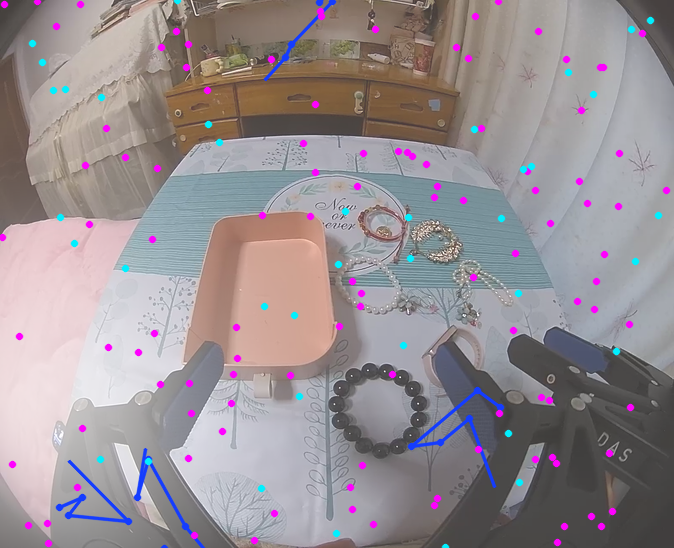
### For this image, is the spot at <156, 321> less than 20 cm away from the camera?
no

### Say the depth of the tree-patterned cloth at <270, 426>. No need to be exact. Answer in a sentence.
Seen from the camera, the tree-patterned cloth at <270, 426> lies at a depth of 19 cm.

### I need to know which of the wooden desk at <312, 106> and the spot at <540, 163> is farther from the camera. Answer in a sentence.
Of the wooden desk at <312, 106> and the spot at <540, 163>, the more distant from the viewpoint is the wooden desk at <312, 106>.

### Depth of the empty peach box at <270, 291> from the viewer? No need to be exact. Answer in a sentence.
From the viewpoint of this photo, the empty peach box at <270, 291> is 28 cm away.

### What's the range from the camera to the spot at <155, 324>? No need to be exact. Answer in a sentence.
Relative to the camera, the spot at <155, 324> sits at a depth of 24 cm.

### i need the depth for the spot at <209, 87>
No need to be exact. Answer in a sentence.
The distance from the camera to the spot at <209, 87> is 75 cm.

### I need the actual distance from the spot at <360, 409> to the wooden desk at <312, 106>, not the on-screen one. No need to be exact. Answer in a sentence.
A straight line from the spot at <360, 409> to the wooden desk at <312, 106> would be 96 cm long.

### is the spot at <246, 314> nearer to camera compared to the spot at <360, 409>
no

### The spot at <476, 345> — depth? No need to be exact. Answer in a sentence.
The distance from the camera to the spot at <476, 345> is 24 cm.

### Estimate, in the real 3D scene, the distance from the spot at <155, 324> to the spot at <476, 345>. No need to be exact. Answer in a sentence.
Going straight from the spot at <155, 324> to the spot at <476, 345> covers 36 cm.

